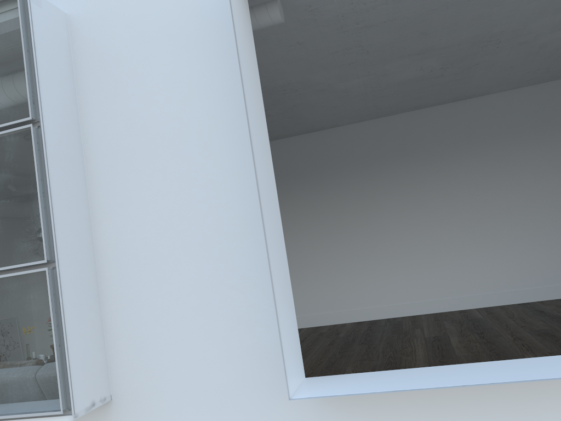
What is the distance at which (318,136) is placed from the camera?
8.22m

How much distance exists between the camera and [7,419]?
2611mm

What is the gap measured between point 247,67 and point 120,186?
1.05 metres

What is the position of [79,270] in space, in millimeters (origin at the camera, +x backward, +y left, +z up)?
(-2737, 1134, -338)

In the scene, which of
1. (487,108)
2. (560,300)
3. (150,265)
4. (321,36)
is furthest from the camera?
(487,108)

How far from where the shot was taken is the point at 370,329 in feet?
23.1

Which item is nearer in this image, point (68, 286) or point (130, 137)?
point (68, 286)

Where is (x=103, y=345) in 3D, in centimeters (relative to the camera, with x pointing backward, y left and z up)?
(-283, 103, -78)

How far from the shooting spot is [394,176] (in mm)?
7861

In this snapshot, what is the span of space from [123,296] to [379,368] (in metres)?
2.93

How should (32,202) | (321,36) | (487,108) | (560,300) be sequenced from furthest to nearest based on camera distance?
(32,202) > (487,108) > (560,300) > (321,36)

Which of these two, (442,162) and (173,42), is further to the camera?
(442,162)

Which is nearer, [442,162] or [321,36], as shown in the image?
[321,36]

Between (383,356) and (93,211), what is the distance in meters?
3.62

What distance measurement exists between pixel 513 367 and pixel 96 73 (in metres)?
2.77

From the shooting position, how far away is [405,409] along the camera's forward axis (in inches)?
94.8

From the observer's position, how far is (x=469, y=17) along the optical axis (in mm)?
4671

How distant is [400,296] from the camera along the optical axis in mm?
7745

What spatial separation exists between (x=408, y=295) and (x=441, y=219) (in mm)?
1311

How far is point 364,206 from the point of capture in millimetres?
7961

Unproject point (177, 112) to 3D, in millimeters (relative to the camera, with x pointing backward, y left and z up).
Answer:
(-2812, 598, 566)

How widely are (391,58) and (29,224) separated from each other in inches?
673

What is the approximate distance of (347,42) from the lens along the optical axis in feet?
15.8
